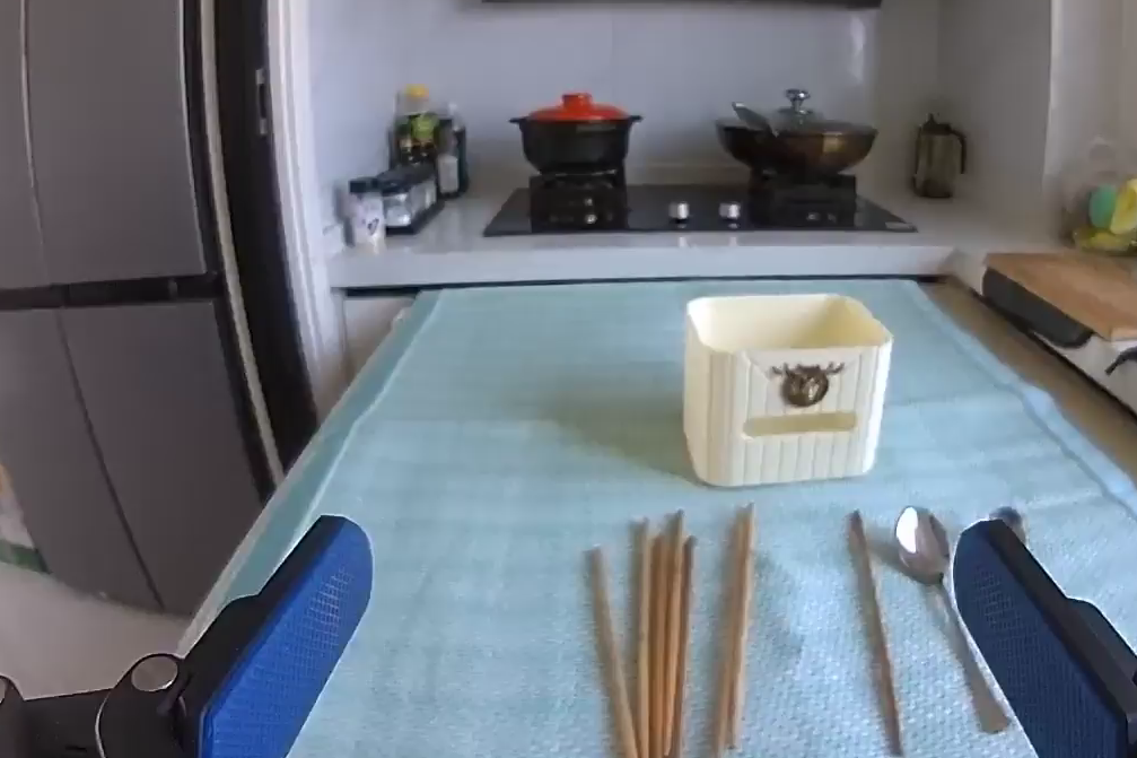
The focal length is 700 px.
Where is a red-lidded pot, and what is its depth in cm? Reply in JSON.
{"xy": [579, 136], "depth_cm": 122.8}
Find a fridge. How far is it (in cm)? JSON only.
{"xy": [71, 156], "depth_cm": 87.0}
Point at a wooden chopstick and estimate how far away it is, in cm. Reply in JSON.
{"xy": [597, 568], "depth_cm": 47.7}
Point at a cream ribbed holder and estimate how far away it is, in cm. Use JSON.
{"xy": [786, 380], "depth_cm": 53.8}
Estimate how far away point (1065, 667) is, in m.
0.07
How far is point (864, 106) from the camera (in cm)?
156.6
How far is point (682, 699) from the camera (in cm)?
36.1
